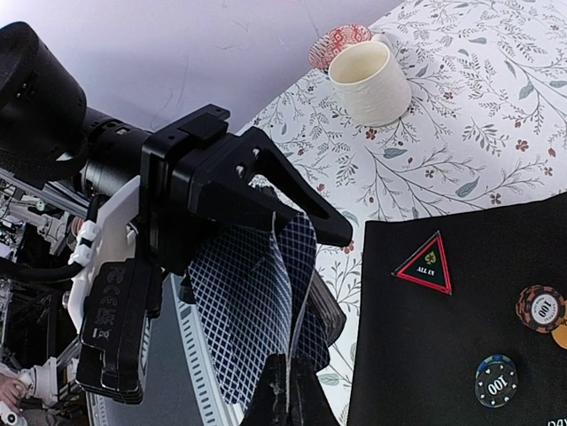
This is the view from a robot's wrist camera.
[request] What's the distance to pixel column 413, row 182 from the camera position in centimeters? Leave out the unit.
[reply] 34.1
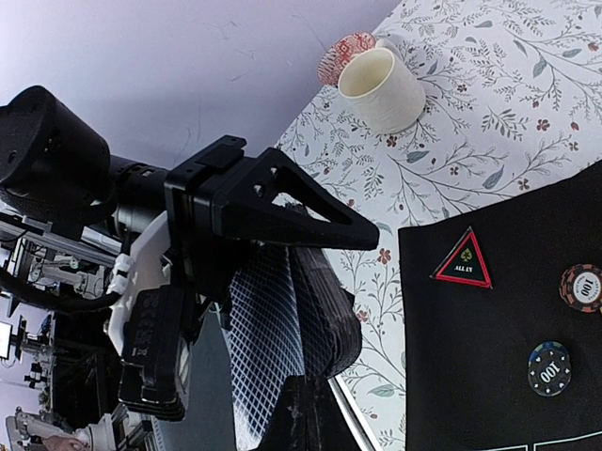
[request] What's the distance to pixel column 519, row 165 from the camera position in centimeters? Leave out the unit.
[reply] 29.2
